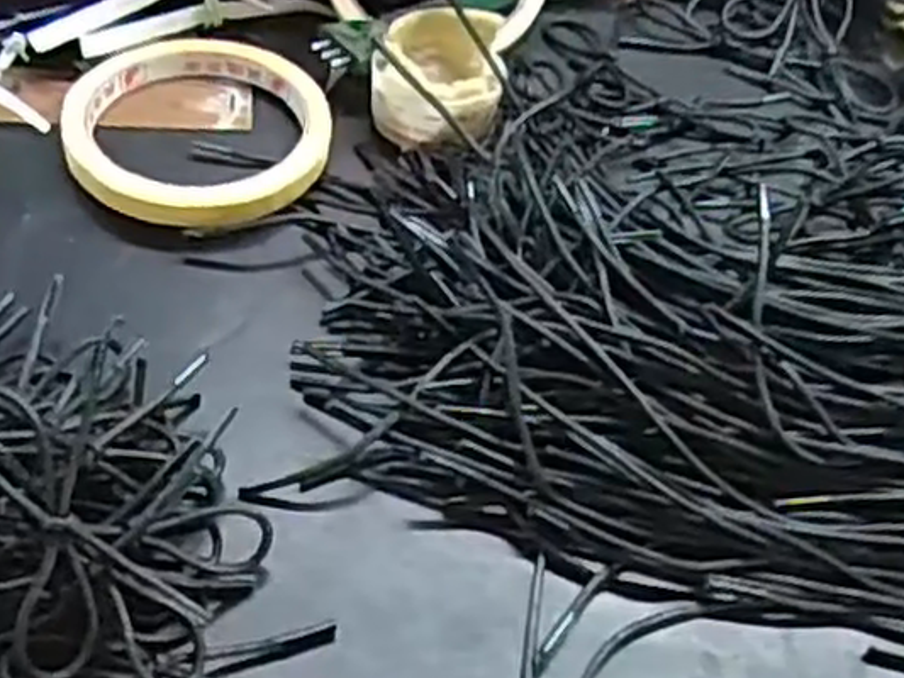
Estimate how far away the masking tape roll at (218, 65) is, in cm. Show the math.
Edges: (60, 133), (332, 133)
True size ≈ 9.8 cm
Apparent size = 332 − 60 = 272 px
Focal length ≈ 1180 px
Depth = focal length × true size ÷ apparent size = 1180 × 9.8 ÷ 272 = 42.5 cm
